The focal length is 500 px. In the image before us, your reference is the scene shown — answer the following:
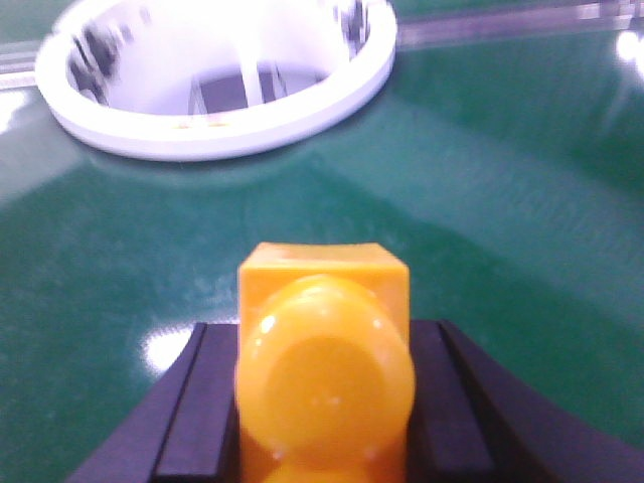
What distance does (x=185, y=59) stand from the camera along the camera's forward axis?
1136 millimetres

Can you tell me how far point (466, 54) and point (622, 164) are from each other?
1.041 feet

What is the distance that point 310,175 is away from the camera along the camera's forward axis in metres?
0.61

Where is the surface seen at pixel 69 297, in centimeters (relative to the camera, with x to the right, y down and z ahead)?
(-25.3, 7.3, 50.7)

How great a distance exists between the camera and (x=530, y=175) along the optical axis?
0.58 m

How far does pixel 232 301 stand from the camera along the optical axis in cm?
48.8

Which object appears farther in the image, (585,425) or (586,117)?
(586,117)

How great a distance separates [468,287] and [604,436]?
414 mm

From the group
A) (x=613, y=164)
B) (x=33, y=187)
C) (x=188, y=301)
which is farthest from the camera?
(x=33, y=187)

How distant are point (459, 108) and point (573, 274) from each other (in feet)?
0.99

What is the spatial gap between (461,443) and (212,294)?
17.08 inches

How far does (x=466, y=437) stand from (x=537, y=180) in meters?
0.55

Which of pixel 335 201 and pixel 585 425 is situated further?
pixel 335 201

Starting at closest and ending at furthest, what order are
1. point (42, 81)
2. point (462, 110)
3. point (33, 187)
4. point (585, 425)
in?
point (585, 425)
point (33, 187)
point (462, 110)
point (42, 81)

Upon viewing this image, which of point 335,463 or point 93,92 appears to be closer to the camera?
point 335,463

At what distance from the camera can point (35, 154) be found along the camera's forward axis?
68.6cm

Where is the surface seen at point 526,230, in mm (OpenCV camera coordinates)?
(217, 6, 526)

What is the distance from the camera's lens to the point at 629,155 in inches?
23.41

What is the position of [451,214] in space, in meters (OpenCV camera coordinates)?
(0.145, -0.012, 0.551)

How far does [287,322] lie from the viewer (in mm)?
87

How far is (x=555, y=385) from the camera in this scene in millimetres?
407

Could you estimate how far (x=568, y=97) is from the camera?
691 millimetres

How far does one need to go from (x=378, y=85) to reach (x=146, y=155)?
34.4 centimetres
